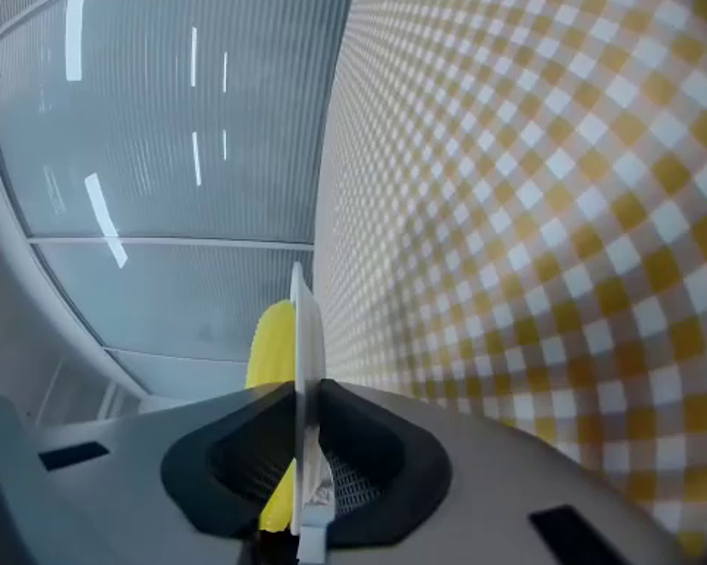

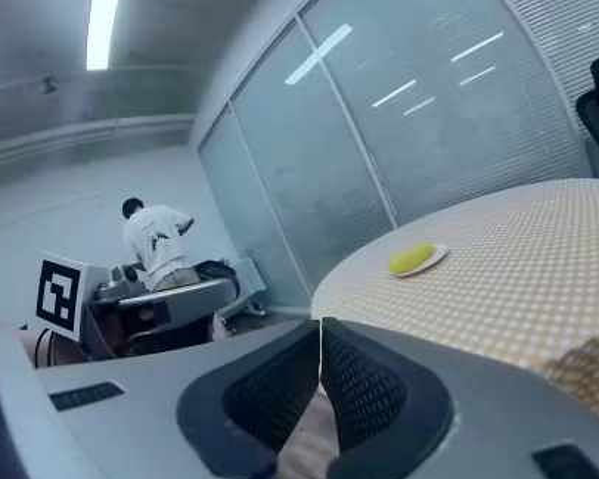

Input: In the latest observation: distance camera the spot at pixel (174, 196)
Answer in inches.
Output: approx. 104.6 in
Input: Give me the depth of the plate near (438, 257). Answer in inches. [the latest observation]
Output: approx. 20.0 in
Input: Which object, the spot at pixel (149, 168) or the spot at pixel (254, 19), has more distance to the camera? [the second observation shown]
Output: the spot at pixel (149, 168)
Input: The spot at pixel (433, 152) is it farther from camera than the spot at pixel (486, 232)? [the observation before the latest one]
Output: yes
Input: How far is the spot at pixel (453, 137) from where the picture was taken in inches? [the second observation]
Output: approx. 34.5 in
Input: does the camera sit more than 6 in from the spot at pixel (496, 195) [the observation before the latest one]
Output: no
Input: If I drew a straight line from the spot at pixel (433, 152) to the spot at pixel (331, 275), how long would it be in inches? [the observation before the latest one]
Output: approx. 13.0 in
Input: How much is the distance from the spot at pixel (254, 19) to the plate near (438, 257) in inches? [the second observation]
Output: approx. 86.0 in
